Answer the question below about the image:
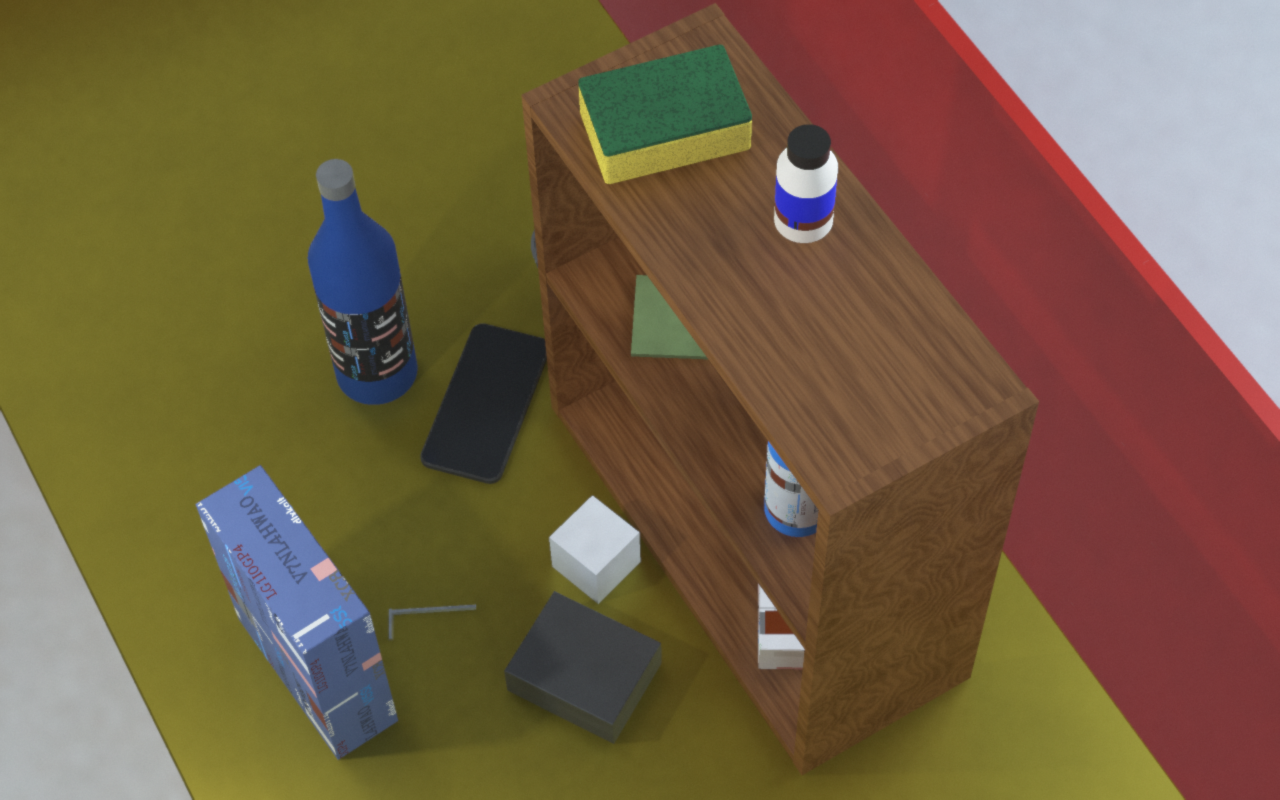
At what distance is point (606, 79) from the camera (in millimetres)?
1695

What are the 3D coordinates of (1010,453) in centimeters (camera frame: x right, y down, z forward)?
(26.2, 3.8, 163.5)

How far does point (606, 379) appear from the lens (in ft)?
6.928

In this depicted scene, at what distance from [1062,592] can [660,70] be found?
1.079 m

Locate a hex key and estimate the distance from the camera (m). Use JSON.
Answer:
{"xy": [422, 610], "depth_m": 2.015}

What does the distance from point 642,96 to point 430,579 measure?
54.8 cm

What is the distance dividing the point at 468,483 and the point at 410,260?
254 mm

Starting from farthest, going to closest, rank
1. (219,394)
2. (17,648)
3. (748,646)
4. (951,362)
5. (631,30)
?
(631,30)
(17,648)
(219,394)
(748,646)
(951,362)

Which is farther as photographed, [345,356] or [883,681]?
[345,356]

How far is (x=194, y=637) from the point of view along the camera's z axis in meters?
2.010

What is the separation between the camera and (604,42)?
2350 millimetres

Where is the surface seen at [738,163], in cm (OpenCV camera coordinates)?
(7.2, -17.4, 170.2)

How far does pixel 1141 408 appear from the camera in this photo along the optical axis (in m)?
2.186

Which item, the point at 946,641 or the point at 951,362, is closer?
the point at 951,362

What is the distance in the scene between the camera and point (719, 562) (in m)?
2.024

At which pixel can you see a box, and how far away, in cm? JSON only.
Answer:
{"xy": [299, 611], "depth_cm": 178.8}

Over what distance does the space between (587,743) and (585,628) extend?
0.096 metres

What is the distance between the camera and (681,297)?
1641 millimetres

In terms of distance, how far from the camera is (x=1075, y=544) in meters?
2.472
